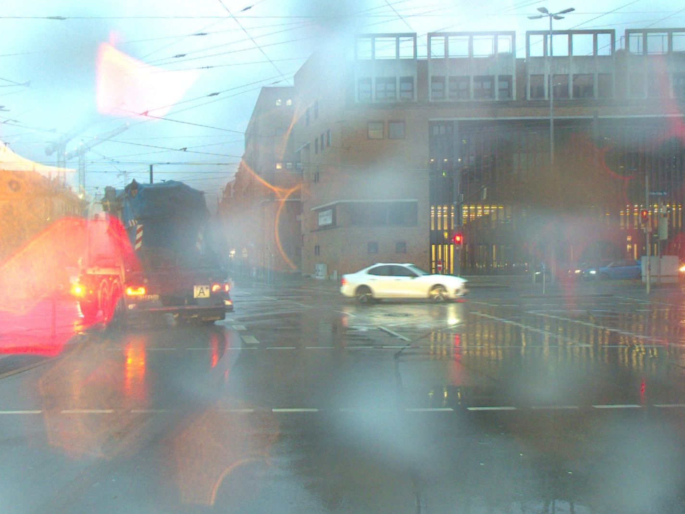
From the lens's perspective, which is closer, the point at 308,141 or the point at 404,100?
the point at 404,100

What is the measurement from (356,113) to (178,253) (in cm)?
4931

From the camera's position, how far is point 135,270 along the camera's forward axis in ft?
60.9

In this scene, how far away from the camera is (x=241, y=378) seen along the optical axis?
740 inches

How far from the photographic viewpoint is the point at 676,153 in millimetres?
45688

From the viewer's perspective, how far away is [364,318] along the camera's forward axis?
29.1 metres

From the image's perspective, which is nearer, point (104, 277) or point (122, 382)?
point (122, 382)

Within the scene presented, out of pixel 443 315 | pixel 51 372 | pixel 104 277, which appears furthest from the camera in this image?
pixel 443 315

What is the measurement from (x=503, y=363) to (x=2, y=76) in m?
35.3

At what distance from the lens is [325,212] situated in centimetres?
7332

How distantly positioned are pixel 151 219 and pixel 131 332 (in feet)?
8.46

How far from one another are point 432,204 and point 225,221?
4906 cm

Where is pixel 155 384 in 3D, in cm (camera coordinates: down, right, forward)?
(294, -454, 1885)

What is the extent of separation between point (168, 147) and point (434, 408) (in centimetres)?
1224

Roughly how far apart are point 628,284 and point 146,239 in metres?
30.8

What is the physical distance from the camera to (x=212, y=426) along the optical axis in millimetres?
18732

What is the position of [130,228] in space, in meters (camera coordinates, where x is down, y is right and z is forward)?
(-0.66, -5.10, 18.69)

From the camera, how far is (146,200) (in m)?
18.5

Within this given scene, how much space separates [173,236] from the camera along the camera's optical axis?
1881 centimetres

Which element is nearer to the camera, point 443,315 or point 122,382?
point 122,382

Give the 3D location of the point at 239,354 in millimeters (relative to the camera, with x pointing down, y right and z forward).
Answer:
(2221, -2486, 18694)

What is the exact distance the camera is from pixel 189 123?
1875 cm

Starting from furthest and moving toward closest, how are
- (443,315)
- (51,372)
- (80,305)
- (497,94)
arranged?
(497,94) > (443,315) > (80,305) > (51,372)
